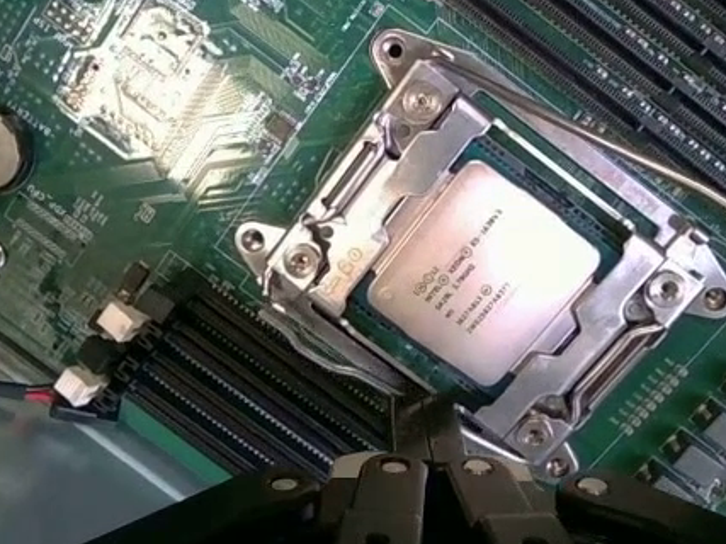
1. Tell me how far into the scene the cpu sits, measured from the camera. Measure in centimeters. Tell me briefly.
15.0 cm or so.
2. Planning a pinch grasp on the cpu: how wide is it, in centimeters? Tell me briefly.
It's about 3.8 cm across.
